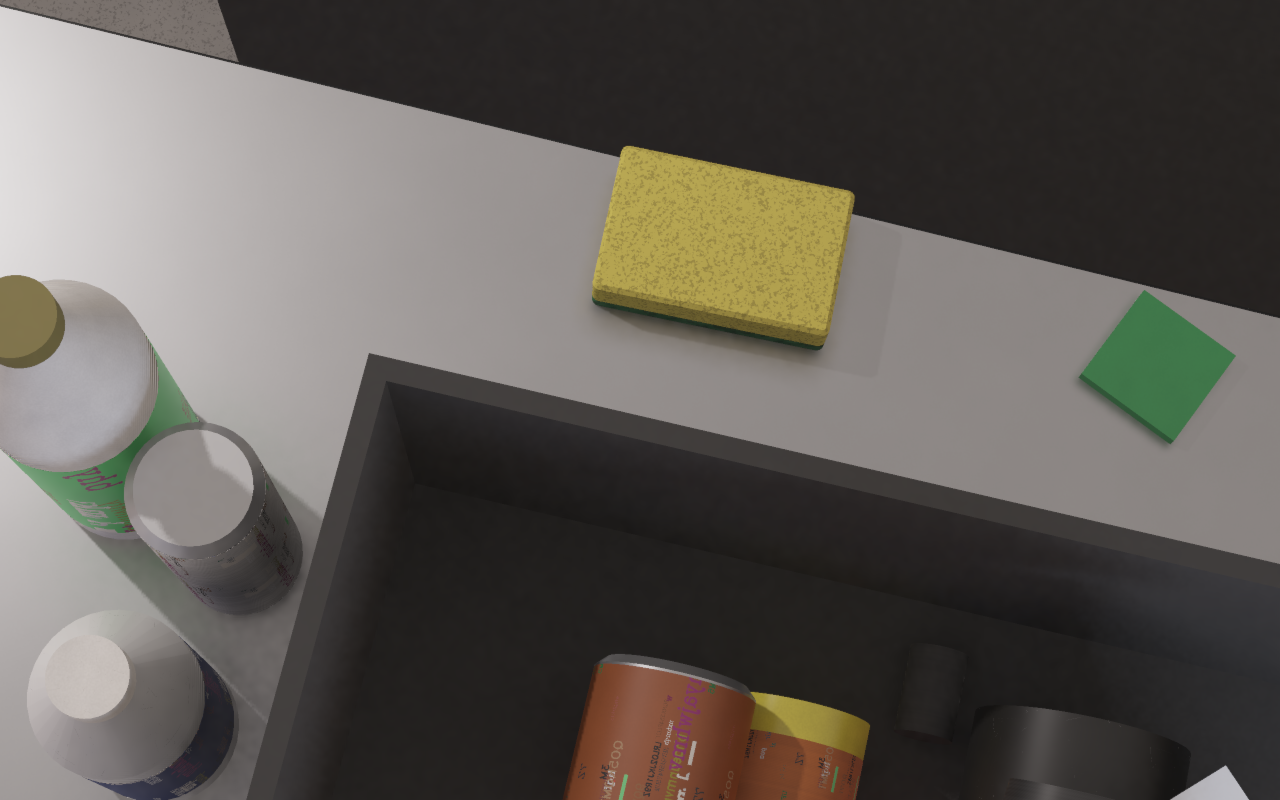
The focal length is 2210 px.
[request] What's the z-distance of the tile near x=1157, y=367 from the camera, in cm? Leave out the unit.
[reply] 98.7
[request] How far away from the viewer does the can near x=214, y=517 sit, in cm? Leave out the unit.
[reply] 82.5
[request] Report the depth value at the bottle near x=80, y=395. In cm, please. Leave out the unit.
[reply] 79.5
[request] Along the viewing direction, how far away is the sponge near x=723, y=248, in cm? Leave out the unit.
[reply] 97.4
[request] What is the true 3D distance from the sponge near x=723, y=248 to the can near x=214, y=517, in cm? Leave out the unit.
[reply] 27.0
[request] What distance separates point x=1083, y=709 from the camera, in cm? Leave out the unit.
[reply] 94.9
